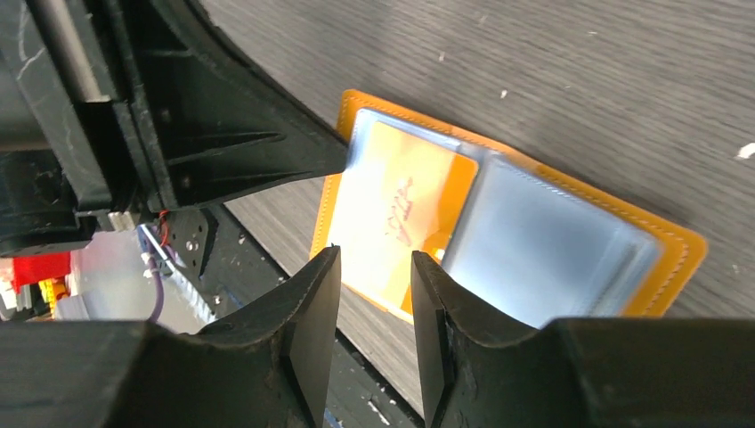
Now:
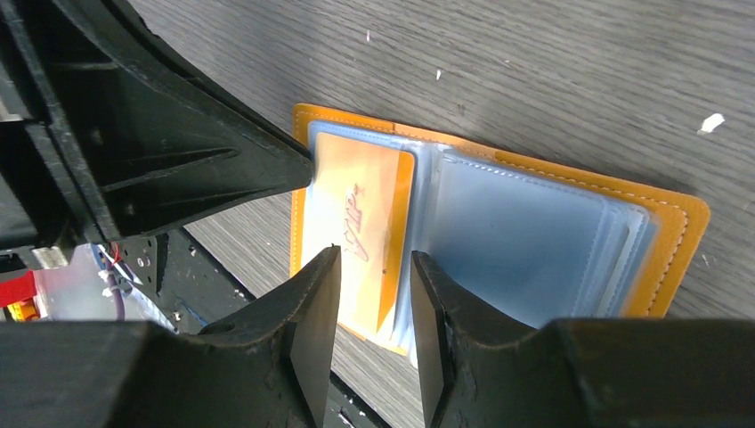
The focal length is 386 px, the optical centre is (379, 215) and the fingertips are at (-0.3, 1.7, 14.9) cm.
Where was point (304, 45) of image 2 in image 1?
[379, 59]
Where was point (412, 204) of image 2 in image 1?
[467, 205]
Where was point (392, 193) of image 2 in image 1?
[441, 189]
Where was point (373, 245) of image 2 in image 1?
[418, 232]
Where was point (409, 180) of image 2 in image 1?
[467, 183]
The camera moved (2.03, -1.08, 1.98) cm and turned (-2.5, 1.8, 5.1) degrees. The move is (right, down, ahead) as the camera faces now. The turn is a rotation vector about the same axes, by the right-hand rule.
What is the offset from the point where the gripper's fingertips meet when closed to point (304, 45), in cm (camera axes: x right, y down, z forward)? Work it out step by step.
Same point in image 1: (379, 59)
Lens distortion: small
With the camera's turn undone = (379, 59) rotated by (2.5, -1.8, -5.1) degrees = (352, 40)
Shift in x = 352 - 304 = 48 px
Pixels from centre = 352 - 379 = -27 px
Depth = (focal length * move right - pixels from centre * move ahead) / shift = (386 * 2.03 - (-27) * 1.98) / 48 = (783.58 - (-53.46)) / 48 = 837.04 / 48 = 17.4 cm
Right of the camera = (x - centre x) * depth / focal length = (304 - 379) * 17.4 / 386 = -3.4 cm
Down from the camera = (y - centre y) * depth / focal length = (45 - 215) * 17.4 / 386 = -7.7 cm
Offset = (right, down, depth) - fingertips = (-3.4, -7.7, 17.4) - (-0.3, 1.7, 14.9) = (-3.1, -9.4, 2.5) cm
Between the fingers? no
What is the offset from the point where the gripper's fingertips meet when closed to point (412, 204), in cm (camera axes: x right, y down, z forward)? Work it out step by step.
Same point in image 1: (467, 205)
Lens distortion: small
With the camera's turn undone = (467, 205) rotated by (2.5, -1.8, -5.1) degrees = (453, 181)
Shift in x = 453 - 412 = 41 px
Pixels from centre = 453 - 379 = 74 px
Depth = (focal length * move right - pixels from centre * move ahead) / shift = (386 * 2.03 - 74 * 1.98) / 41 = (783.58 - 146.52) / 41 = 637.06 / 41 = 15.5 cm
Right of the camera = (x - centre x) * depth / focal length = (412 - 379) * 15.5 / 386 = 1.3 cm
Down from the camera = (y - centre y) * depth / focal length = (204 - 215) * 15.5 / 386 = -0.4 cm
Offset = (right, down, depth) - fingertips = (1.3, -0.4, 15.5) - (-0.3, 1.7, 14.9) = (1.6, -2.1, 0.6) cm
Between the fingers? no
